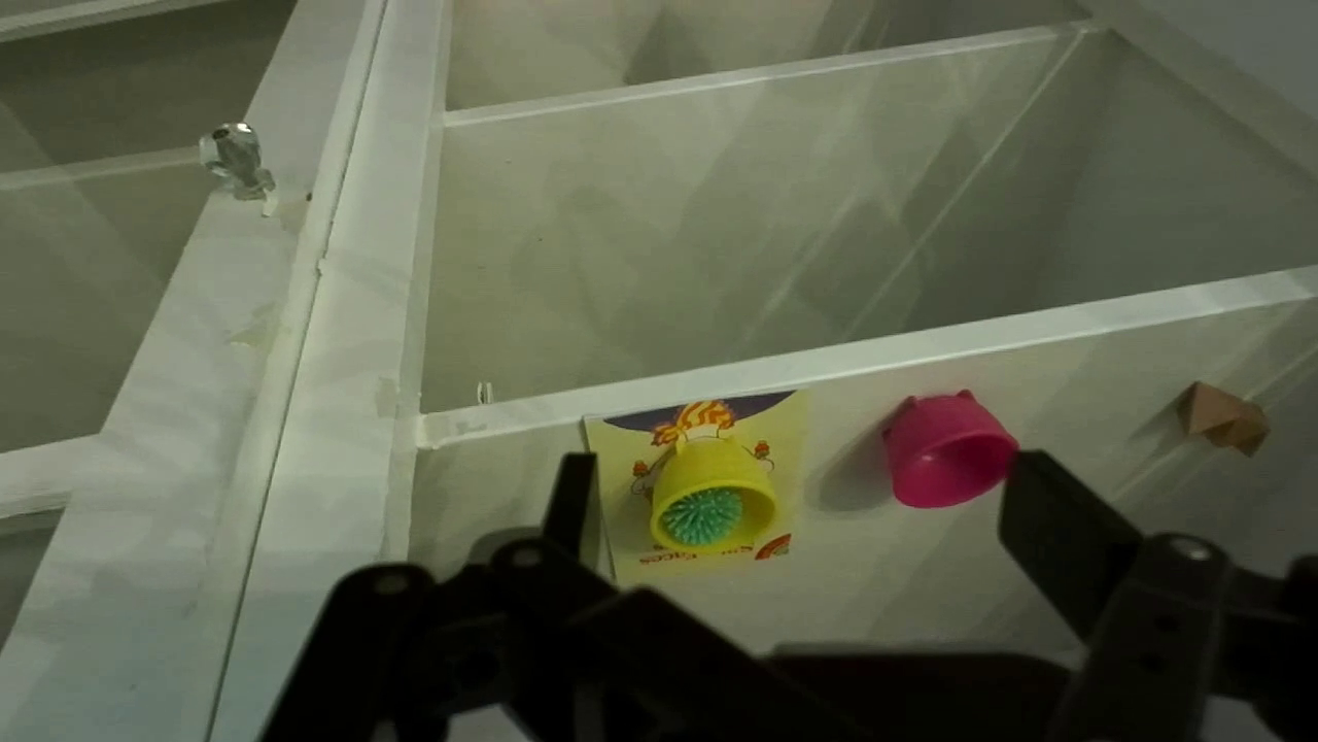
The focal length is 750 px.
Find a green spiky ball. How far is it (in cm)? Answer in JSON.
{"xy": [703, 515], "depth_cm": 34.0}
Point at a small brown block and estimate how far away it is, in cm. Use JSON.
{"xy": [1224, 417], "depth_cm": 38.5}
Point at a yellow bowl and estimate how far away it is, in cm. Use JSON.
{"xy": [712, 469], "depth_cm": 32.9}
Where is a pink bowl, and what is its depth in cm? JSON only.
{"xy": [931, 443], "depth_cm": 33.4}
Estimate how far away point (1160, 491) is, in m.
0.467
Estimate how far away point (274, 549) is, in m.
0.263
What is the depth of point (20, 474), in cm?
27.6
